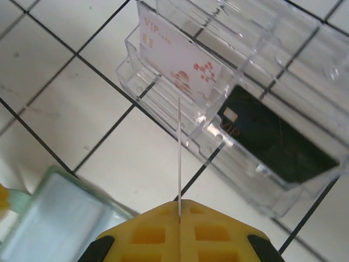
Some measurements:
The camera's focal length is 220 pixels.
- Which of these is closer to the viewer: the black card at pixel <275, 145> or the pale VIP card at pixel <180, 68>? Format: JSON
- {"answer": "black card"}
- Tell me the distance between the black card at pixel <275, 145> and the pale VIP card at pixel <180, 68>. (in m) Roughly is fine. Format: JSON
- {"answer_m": 0.10}
